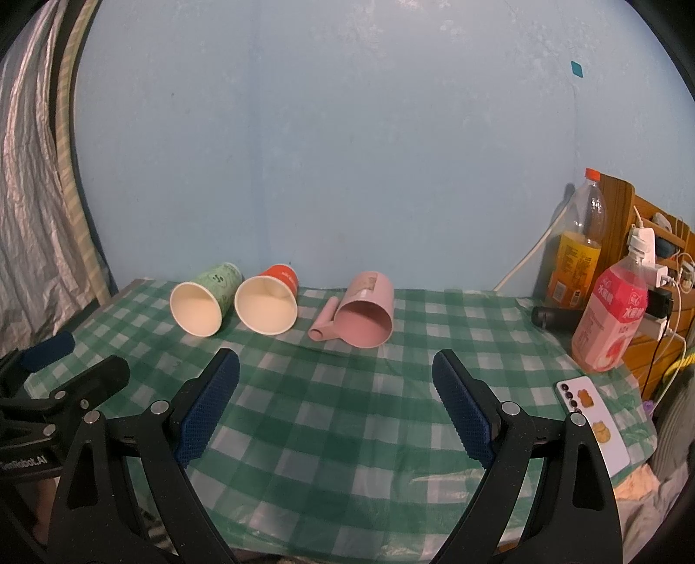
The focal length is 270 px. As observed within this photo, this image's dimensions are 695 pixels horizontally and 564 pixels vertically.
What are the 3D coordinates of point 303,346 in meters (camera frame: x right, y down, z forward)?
(-0.045, 0.085, 0.347)

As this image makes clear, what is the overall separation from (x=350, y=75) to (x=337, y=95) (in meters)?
0.04

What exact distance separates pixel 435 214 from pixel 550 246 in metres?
0.24

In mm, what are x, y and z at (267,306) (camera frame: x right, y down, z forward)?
(-107, 38, 402)

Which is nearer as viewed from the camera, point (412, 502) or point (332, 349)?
point (412, 502)

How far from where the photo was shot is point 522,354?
301mm

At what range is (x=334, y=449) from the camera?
215 millimetres

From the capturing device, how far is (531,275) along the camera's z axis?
41.2 centimetres

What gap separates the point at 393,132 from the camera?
1.133 ft

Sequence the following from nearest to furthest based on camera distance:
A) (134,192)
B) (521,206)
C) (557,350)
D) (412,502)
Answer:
(412,502) < (557,350) < (521,206) < (134,192)

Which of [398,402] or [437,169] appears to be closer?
[398,402]

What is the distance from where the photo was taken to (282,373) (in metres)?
0.30

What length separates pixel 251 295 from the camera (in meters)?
0.37

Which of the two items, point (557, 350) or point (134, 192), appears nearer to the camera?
point (557, 350)

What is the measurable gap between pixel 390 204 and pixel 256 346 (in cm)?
28.9

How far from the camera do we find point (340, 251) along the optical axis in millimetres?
448

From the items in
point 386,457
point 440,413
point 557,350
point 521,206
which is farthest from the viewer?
point 521,206

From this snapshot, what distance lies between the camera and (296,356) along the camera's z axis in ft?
1.08

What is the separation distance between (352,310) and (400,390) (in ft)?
0.43

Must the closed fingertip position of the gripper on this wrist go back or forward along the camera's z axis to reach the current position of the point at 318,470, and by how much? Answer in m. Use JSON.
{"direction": "forward", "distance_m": 0.064}

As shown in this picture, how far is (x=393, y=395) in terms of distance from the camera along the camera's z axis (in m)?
0.27

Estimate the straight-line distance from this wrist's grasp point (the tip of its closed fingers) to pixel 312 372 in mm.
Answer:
192

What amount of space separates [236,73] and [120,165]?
1.108 feet

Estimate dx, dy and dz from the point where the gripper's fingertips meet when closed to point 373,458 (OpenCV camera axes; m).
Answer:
(0.032, 0.124, 0.075)

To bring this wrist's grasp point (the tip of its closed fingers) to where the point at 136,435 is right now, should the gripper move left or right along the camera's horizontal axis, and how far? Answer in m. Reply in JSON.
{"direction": "left", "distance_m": 0.061}

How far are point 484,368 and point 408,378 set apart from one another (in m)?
0.10

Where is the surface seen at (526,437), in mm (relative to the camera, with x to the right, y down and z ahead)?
(55, 45, 53)
